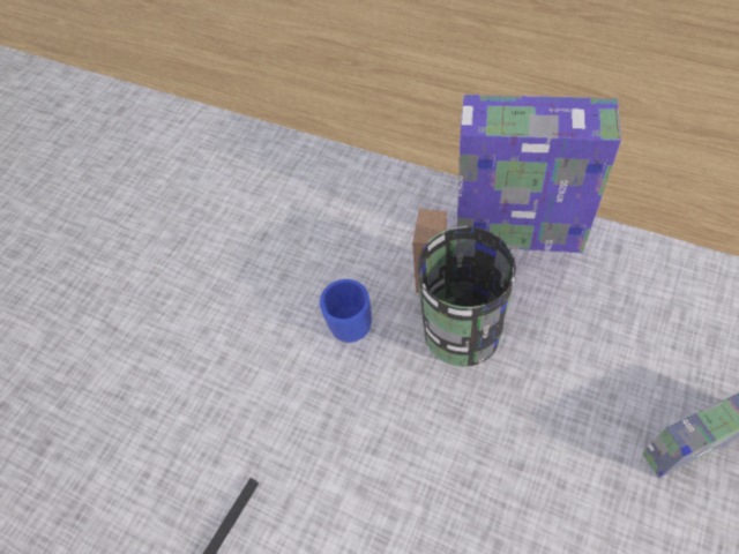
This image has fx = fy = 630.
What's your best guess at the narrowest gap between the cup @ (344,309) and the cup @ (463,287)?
2.3 inches
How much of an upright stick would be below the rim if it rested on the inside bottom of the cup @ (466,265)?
5.5 inches
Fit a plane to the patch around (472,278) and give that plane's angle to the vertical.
2°
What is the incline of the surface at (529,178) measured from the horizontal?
90°
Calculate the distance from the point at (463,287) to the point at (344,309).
5.8 inches
